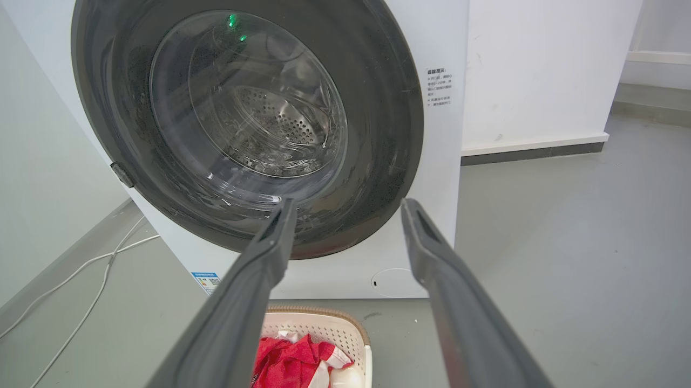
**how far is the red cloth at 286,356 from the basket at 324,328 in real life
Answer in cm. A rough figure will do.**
9 centimetres

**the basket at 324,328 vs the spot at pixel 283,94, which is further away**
the basket at 324,328

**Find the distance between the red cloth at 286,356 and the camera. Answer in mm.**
522 millimetres

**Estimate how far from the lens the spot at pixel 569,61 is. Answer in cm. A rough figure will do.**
81 centimetres

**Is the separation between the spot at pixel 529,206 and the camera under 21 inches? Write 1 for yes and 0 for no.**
0

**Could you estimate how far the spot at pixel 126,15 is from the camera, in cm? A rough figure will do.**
32 centimetres

